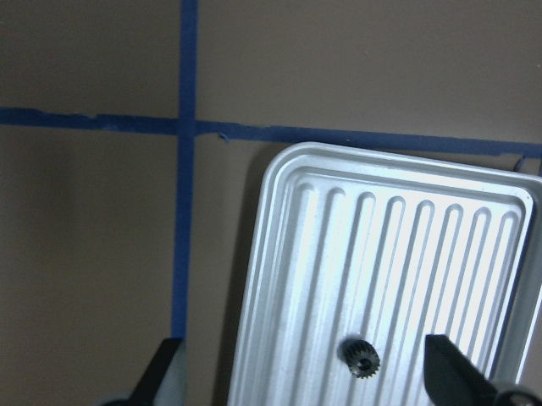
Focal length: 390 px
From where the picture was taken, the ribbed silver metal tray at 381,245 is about 0.258 meters away.
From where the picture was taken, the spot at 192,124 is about 0.235 meters away.
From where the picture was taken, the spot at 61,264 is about 0.241 meters away.
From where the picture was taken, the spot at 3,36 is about 0.216 meters away.
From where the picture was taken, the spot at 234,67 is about 0.232 meters away.
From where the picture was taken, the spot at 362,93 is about 0.242 meters away.
